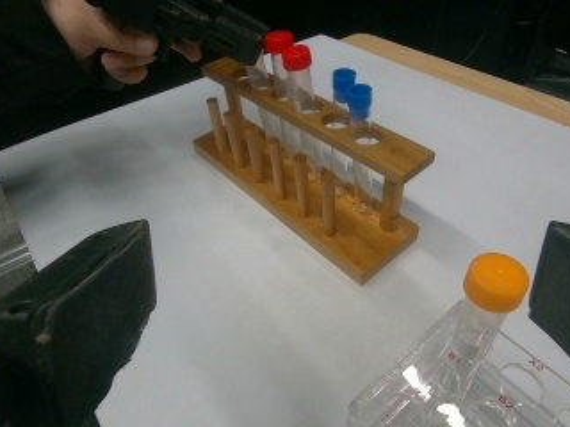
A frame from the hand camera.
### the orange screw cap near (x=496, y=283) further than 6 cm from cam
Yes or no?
yes

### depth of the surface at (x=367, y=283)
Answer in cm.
approximately 28 cm

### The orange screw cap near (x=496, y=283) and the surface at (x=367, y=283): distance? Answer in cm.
approximately 15 cm

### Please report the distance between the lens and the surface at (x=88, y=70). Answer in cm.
approximately 33 cm

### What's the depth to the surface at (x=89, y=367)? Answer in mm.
approximately 64 mm

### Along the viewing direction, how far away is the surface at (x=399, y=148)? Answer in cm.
approximately 26 cm

